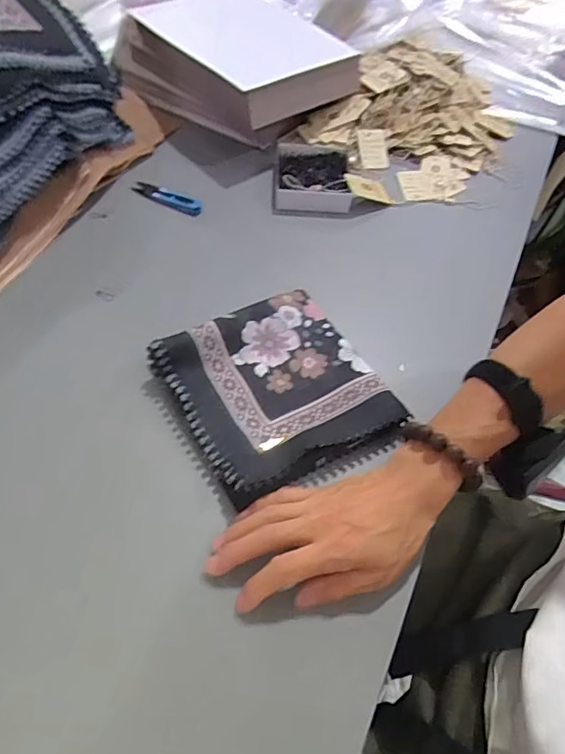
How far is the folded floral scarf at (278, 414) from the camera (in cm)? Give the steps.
Edges: (238, 310), (331, 471)
Physical size ≈ 17.5 cm
Apparent size = sqrt((331 - 238)^2 + (471 - 310)^2) = 186 px
Focal length ≈ 490 px
Depth = focal length * physical size / apparent size = 490 * 17.5 / 186 = 46.1 cm
